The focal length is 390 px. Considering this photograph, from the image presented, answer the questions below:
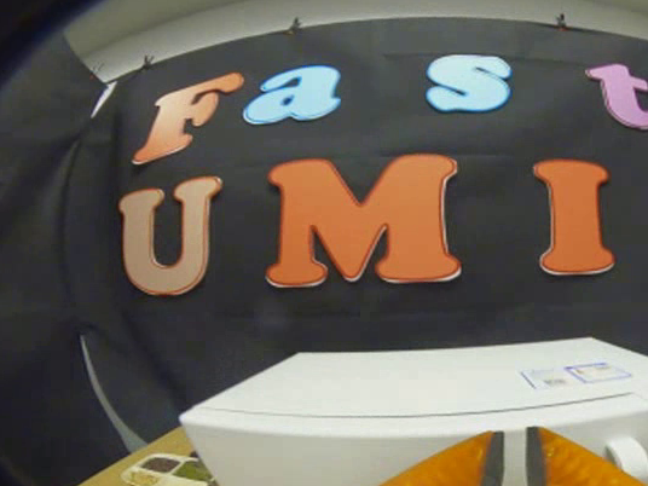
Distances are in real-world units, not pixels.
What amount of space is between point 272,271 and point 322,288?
0.11 m

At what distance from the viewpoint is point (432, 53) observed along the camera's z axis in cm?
82.6

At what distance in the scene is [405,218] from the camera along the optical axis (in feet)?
2.42

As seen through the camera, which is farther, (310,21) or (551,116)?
(310,21)

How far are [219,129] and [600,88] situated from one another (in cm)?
87.5

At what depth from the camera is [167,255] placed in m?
0.88

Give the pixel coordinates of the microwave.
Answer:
[447, 418]

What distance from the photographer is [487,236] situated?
672 mm

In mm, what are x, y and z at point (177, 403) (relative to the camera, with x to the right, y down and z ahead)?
(-427, 425, 884)

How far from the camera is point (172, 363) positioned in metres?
0.88

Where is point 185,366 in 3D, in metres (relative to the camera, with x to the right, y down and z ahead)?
(-0.366, 0.309, 0.866)

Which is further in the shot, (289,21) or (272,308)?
(289,21)

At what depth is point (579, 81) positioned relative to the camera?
646mm

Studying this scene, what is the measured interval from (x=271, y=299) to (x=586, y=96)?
0.83 meters

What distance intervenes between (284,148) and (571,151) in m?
0.60

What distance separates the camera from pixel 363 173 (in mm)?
779

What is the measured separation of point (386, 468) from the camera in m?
0.19

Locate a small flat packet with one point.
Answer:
[167,474]
